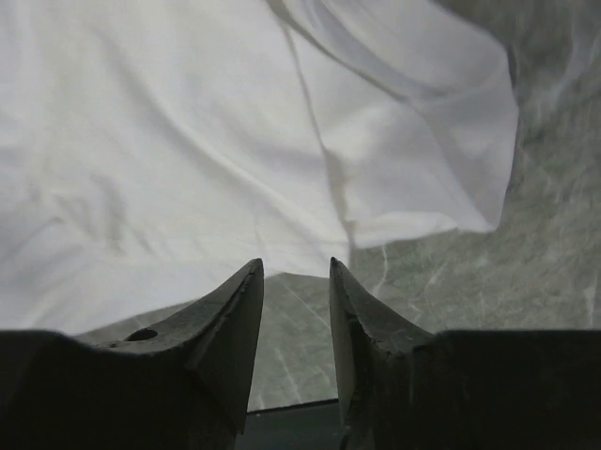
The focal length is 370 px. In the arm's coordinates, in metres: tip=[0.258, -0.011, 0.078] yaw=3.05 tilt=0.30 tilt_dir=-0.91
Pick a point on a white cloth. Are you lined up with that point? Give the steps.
White cloth: at (186, 140)
Going straight down, the gripper lands at: (326, 180)
Gap right in the image ≈ -0.079 m
Gap up in the image ≈ 0.017 m
Image right, in the arm's axes = (cos(yaw), sin(yaw)) = (cos(3.05), sin(3.05)) = (-0.996, 0.091)
Image up, in the arm's axes = (-sin(yaw), cos(yaw)) = (-0.091, -0.996)
Move = gap right × image right + gap up × image up = -0.079 × (-0.996, 0.091) + 0.017 × (-0.091, -0.996) = (0.077, -0.024) m
New position = tip + move = (0.258, -0.011) + (0.077, -0.024) = (0.335, -0.035) m
Length of the move = √(0.077² + (-0.024)²) = 0.081 m
Lined up (within 0.02 m)? 0.081 ≥ 0.02, so no
